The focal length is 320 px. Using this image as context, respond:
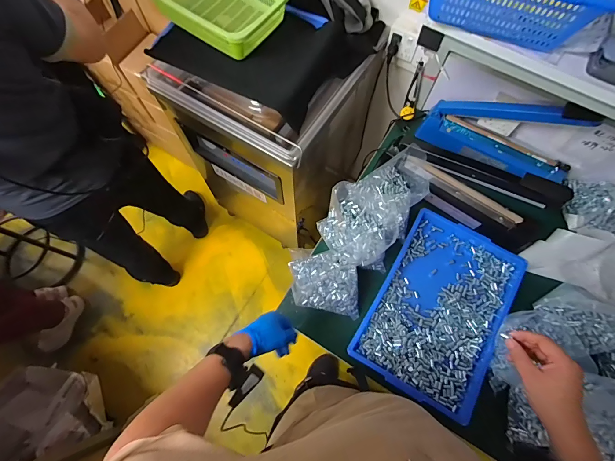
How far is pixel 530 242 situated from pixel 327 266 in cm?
51.6

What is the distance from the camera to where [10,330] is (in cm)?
122.0

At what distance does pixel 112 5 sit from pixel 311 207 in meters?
1.048

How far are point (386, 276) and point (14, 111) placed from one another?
33.15 inches

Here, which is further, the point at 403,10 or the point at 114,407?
the point at 114,407

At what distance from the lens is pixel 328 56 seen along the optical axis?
832 mm

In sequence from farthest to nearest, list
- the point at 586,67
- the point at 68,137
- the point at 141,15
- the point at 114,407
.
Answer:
the point at 114,407 → the point at 141,15 → the point at 68,137 → the point at 586,67

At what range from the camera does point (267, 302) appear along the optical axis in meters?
1.505

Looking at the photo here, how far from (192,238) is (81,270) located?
535mm

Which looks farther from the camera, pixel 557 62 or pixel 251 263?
pixel 251 263

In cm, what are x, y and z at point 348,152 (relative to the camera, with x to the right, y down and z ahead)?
(17.5, -33.1, 136.2)

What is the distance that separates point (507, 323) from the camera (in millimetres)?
736

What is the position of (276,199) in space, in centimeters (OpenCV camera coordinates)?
(-9.9, -10.0, 103.2)

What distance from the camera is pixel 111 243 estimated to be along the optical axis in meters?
1.146

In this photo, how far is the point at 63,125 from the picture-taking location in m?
0.691

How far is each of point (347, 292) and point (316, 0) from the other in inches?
29.07

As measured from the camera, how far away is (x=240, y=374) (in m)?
0.525

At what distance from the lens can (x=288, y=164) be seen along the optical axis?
0.790 metres

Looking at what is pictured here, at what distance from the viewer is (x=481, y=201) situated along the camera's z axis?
784 millimetres

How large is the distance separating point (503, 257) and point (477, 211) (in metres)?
0.136

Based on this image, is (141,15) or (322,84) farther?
(141,15)

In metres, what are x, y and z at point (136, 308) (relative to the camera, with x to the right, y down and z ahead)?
(-0.791, 0.359, 1.480)

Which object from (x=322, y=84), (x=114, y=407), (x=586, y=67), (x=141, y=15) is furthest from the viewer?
(x=114, y=407)
